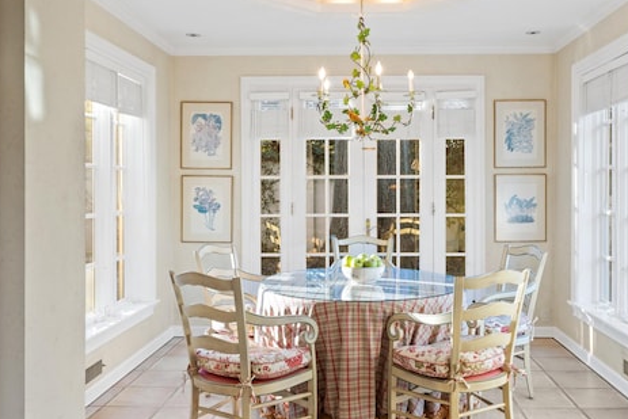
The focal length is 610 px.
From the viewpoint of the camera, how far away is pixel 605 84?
4185 millimetres

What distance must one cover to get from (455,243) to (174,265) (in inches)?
100

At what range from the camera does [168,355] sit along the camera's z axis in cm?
505

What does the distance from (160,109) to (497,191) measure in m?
3.03

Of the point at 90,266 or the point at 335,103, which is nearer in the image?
the point at 90,266

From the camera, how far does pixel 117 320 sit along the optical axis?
4.48 meters

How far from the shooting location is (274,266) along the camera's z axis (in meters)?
5.62

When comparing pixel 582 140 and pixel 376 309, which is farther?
pixel 582 140

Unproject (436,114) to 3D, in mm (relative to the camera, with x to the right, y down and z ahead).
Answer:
(1101, -856, 5416)

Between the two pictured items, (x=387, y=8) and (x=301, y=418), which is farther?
(x=387, y=8)

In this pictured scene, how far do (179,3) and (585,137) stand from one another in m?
3.22

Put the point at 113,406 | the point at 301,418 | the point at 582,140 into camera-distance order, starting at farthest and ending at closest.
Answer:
the point at 582,140
the point at 113,406
the point at 301,418

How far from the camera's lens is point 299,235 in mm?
5569

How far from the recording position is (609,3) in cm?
398

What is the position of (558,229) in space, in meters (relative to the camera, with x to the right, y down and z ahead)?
(2.16, 0.18, 5.27)

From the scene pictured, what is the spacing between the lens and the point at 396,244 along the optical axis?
5524 millimetres

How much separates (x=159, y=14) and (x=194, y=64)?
3.53 ft

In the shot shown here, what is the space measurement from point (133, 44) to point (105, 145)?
0.84 m

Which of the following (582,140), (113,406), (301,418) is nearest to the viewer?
(301,418)

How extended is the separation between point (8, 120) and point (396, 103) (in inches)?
160

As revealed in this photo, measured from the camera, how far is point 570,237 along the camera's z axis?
491cm

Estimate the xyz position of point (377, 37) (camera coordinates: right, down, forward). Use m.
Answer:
(0.54, -1.45, 5.09)

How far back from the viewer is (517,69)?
17.5ft
